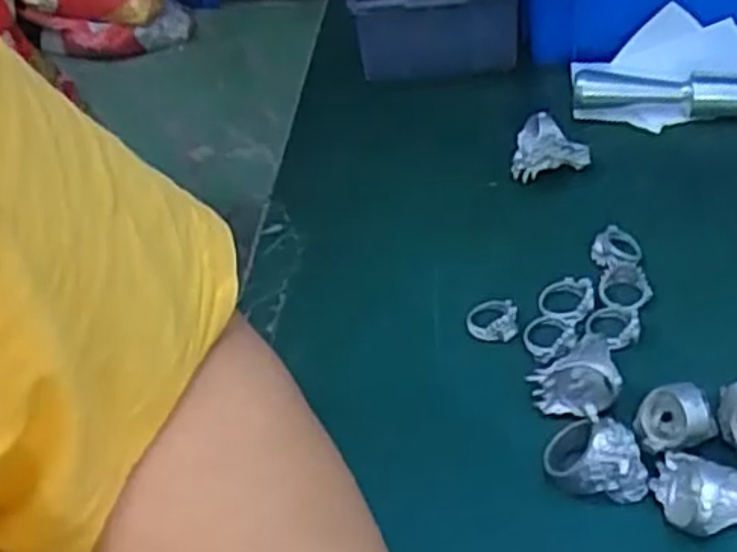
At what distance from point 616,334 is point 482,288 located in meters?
0.062

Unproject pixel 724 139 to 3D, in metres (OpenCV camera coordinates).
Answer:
(0.185, -0.071, 0.455)

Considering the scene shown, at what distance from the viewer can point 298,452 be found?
0.266 meters

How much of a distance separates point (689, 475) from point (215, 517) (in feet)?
0.533

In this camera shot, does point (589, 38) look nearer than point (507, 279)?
No

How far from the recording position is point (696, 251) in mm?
393

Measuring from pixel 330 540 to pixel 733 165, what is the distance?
0.987 feet

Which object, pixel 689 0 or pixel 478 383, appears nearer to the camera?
pixel 478 383

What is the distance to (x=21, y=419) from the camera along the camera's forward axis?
20.1 cm

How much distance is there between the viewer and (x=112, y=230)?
0.240 metres

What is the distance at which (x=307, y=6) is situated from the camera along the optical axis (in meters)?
2.296

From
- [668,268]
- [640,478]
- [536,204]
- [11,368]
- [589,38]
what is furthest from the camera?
[589,38]

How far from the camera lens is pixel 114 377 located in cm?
23.4

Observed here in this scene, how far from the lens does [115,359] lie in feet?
0.767

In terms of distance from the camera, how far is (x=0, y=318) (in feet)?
0.604

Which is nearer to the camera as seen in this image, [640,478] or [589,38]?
[640,478]

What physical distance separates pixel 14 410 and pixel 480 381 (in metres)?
0.202

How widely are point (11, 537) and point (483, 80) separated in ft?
1.241

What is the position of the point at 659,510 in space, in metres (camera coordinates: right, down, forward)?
(0.102, 0.082, 0.307)

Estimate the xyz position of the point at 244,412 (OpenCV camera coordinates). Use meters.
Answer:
(-0.036, 0.040, 0.269)

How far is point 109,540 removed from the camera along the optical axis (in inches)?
9.93

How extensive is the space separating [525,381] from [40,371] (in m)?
0.201

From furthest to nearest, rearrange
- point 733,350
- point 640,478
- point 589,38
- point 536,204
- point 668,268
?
point 589,38, point 536,204, point 668,268, point 733,350, point 640,478
